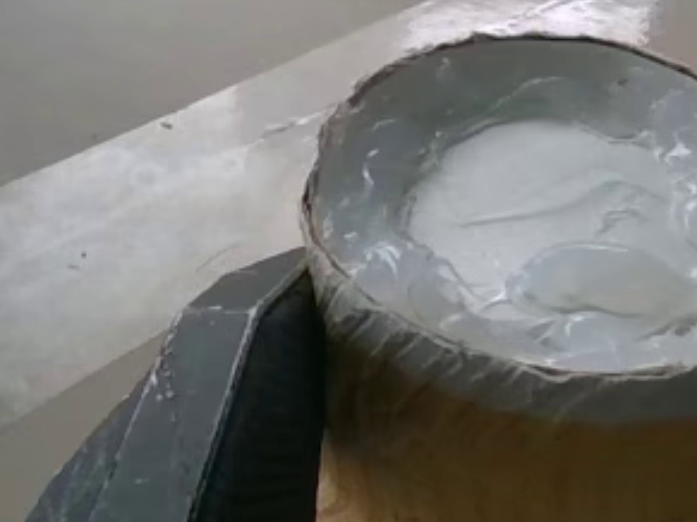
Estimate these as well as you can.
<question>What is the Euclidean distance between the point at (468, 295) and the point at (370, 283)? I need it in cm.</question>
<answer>0.9</answer>
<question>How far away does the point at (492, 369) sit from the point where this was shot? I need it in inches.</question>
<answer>3.1</answer>
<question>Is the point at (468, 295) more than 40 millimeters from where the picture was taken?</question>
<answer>Yes.</answer>
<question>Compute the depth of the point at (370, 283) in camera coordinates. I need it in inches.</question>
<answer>3.6</answer>
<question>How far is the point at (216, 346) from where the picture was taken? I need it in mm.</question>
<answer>82</answer>
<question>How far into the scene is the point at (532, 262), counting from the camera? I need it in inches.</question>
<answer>3.8</answer>
